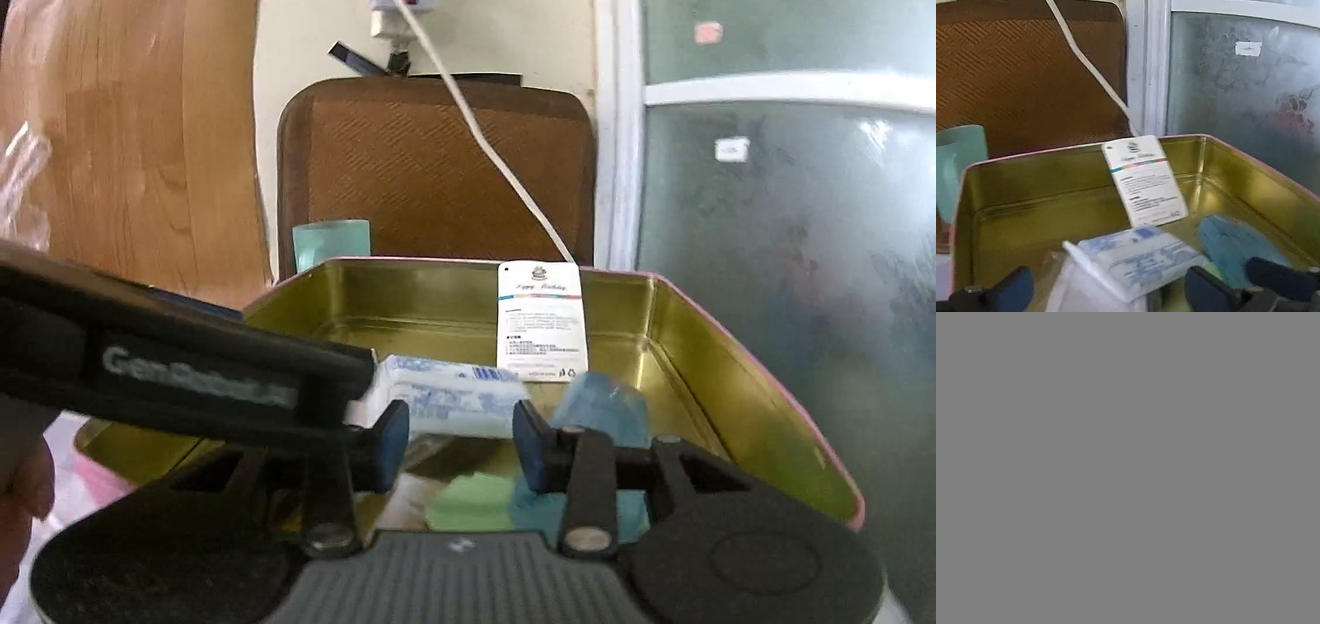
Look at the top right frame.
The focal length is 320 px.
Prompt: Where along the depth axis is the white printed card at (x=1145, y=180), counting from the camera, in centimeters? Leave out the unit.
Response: 35.3

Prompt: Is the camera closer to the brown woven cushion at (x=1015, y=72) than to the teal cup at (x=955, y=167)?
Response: no

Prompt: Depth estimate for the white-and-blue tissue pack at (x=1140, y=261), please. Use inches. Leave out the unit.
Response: 9.2

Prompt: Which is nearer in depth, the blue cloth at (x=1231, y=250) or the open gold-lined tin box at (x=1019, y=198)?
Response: blue cloth

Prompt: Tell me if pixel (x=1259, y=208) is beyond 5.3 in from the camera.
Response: yes

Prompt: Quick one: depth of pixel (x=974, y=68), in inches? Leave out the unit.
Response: 13.4

